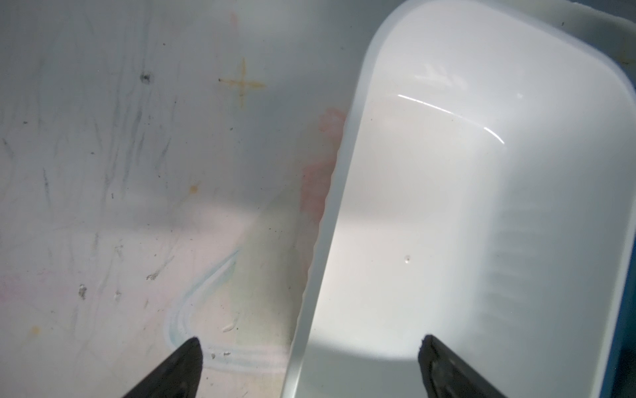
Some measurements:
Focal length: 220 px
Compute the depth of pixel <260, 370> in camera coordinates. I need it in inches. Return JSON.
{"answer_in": 6.3}
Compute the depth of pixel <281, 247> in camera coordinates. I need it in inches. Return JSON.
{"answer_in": 6.3}
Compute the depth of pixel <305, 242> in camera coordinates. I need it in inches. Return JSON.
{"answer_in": 6.3}
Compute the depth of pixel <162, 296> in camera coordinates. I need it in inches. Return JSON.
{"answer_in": 6.0}
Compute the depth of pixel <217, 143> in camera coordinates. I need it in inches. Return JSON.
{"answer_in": 6.1}
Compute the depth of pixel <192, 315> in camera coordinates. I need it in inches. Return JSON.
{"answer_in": 6.1}
